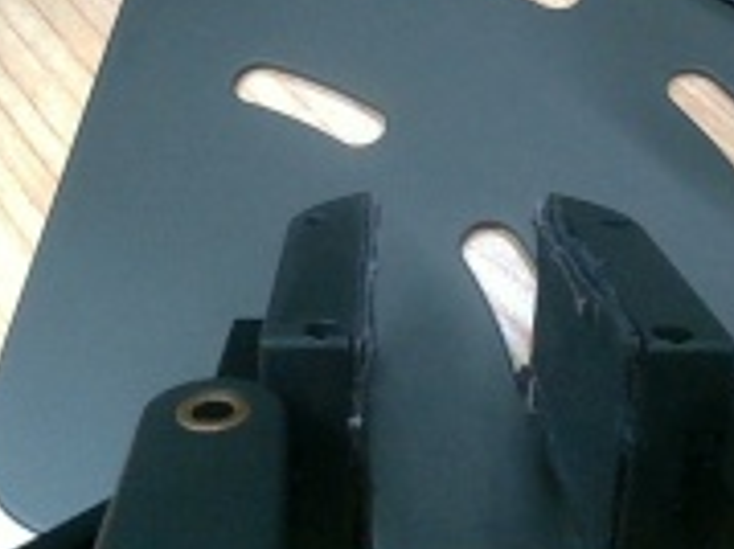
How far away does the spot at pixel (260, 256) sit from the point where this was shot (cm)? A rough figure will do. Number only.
12
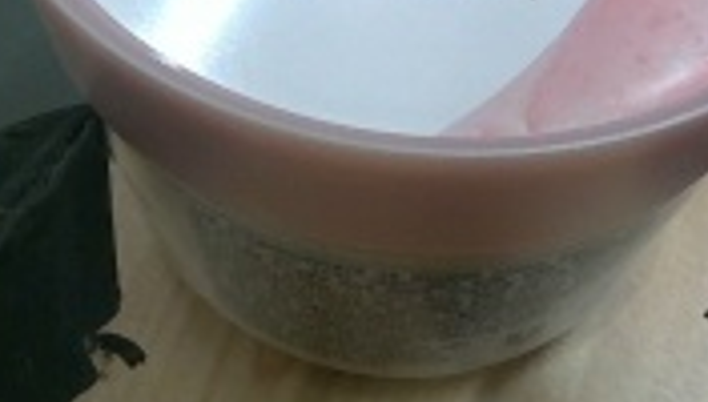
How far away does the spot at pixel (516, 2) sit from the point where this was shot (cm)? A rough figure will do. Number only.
7
